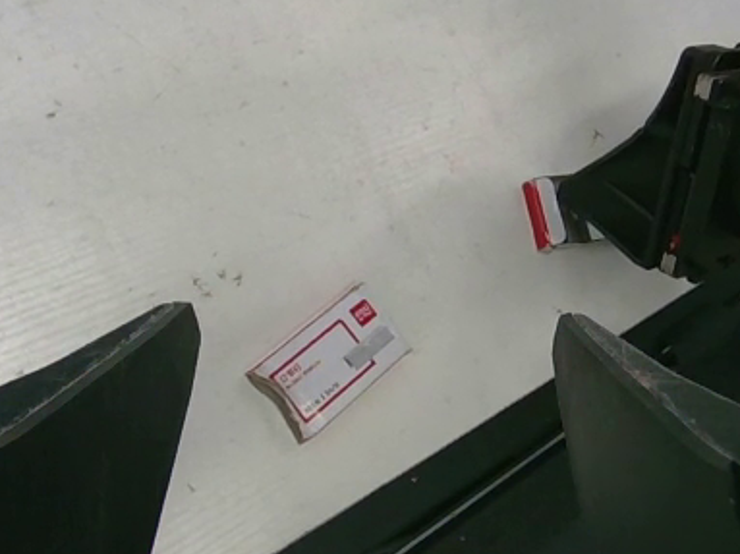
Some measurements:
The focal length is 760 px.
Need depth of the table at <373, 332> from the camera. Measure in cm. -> 35.2 cm
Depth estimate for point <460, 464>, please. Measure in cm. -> 37.2 cm
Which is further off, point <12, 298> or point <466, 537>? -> point <466, 537>
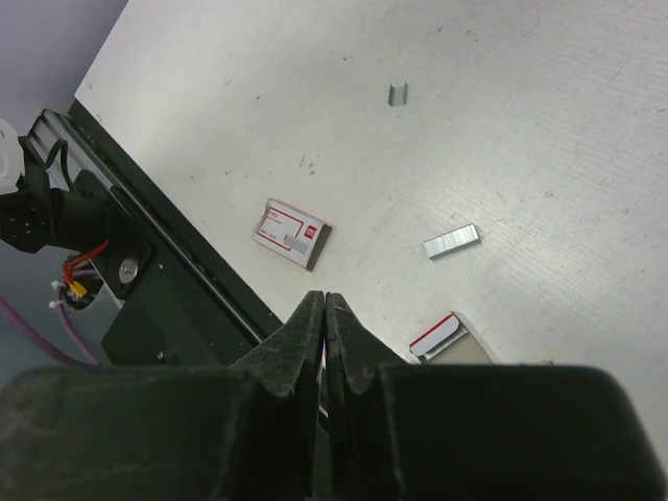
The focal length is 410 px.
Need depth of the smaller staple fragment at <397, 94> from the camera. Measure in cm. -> 33.1 cm
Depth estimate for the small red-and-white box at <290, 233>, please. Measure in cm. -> 34.0 cm
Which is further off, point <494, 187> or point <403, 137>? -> point <403, 137>
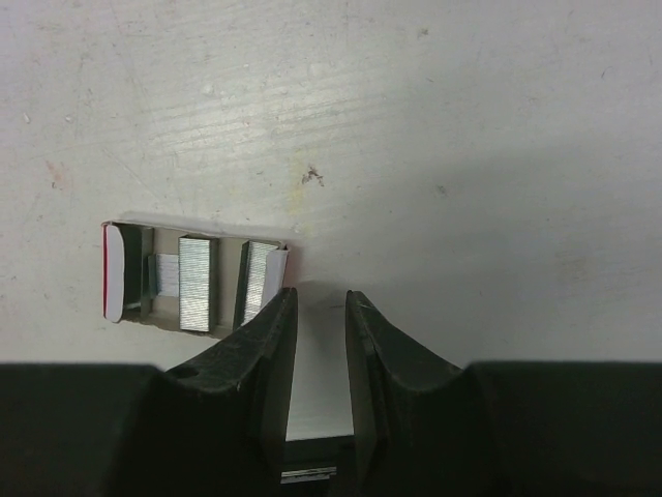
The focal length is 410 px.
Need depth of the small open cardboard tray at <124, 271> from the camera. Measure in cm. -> 15.2 cm
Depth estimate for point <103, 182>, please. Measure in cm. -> 15.6 cm
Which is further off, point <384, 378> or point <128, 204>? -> point <128, 204>
